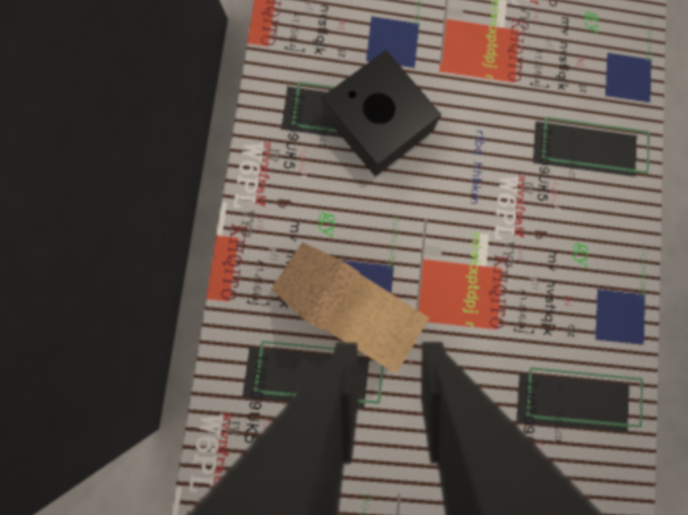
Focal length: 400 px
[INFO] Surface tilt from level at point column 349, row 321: 0 deg
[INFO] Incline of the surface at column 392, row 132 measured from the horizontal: 0 deg
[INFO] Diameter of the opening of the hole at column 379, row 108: 1.5in
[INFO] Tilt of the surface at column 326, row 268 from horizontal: 56 deg
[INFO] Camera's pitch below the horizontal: 84 deg
